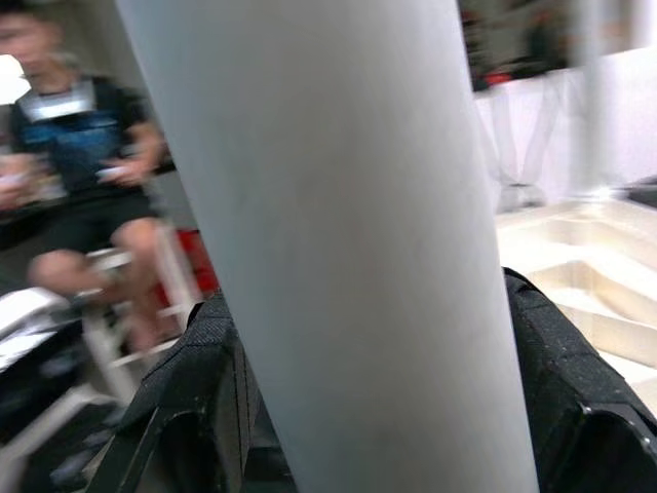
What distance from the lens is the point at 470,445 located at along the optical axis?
0.058 meters

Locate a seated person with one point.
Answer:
[82, 164]

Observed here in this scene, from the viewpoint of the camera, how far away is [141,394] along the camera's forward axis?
0.212 feet

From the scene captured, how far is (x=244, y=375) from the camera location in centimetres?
7.3

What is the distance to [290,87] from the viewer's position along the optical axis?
48 millimetres

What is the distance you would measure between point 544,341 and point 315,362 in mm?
39

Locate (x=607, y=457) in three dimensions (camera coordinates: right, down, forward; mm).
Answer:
(39, 30, 58)

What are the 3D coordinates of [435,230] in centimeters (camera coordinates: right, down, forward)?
(1.4, -0.1, 5.4)

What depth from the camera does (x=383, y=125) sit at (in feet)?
0.166

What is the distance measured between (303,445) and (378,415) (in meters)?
0.015

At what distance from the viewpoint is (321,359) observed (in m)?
0.056

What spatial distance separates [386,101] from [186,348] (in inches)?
2.01

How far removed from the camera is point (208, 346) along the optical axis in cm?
7.0

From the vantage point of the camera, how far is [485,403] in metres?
0.057
